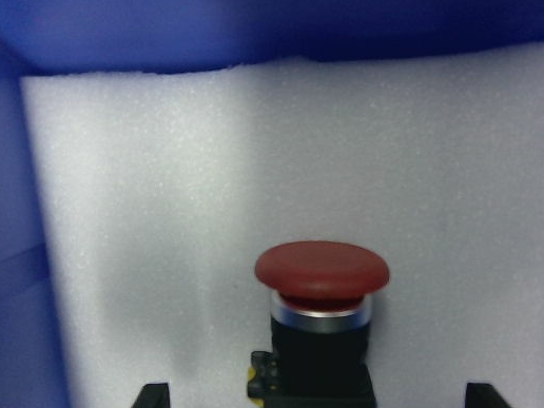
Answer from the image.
### open gripper how much for the red button at pixel (317,274)? Report lengths in cm.
Approximately 3.6 cm

### Where along the depth axis is the red button at pixel (317,274), counting from the camera? Report lengths in cm.
Approximately 12.7 cm

